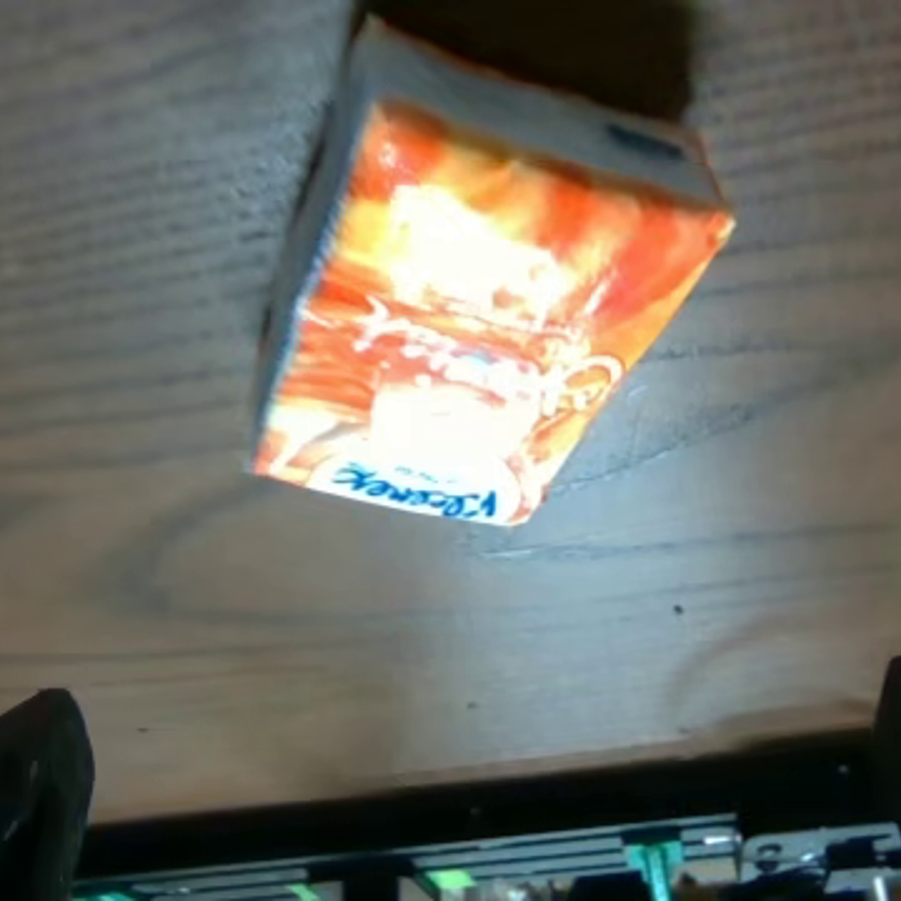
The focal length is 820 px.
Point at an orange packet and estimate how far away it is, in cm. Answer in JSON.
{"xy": [511, 221], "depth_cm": 10.2}
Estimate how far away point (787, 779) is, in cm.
29.9
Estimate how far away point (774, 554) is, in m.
0.210
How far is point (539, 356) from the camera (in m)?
0.117
